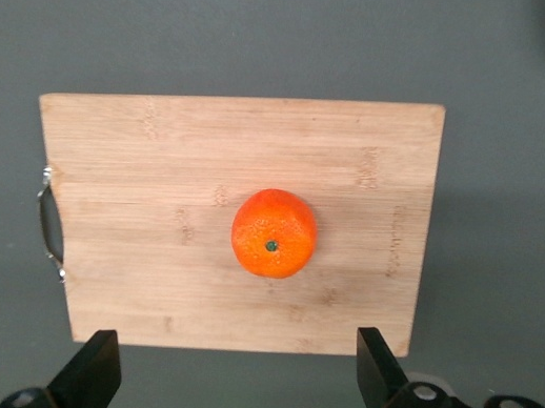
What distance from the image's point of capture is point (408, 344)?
0.405 metres

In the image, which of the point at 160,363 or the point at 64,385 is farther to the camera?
the point at 160,363

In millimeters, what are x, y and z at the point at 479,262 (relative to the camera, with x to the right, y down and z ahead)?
(191, 54, 378)

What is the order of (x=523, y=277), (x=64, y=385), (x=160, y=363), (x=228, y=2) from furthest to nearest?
(x=160, y=363), (x=523, y=277), (x=228, y=2), (x=64, y=385)

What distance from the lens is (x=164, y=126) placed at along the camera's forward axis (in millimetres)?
337

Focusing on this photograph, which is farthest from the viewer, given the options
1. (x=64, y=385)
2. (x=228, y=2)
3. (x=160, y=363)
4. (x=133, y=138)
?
(x=160, y=363)

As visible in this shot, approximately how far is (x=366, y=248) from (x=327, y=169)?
8.1 cm

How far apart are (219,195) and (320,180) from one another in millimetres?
88

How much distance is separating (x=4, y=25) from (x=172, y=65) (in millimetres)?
140

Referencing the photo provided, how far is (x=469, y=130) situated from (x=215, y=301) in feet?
0.894

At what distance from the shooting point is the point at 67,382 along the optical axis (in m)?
0.115

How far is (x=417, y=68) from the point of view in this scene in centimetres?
33.1

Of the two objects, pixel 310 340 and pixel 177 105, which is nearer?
pixel 177 105

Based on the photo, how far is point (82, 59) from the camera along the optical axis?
13.07 inches

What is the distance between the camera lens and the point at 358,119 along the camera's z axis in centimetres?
33.2

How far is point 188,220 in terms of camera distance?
363mm

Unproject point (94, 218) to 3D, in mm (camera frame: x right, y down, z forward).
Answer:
(-161, 13, 364)

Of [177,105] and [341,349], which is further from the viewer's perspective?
[341,349]

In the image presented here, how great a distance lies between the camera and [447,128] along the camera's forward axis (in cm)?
34.4

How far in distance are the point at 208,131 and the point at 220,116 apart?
0.016m

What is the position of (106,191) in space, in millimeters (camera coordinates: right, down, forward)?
(-146, -11, 356)

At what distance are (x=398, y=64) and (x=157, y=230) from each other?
9.84 inches

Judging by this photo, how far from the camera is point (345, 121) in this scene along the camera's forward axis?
332 mm
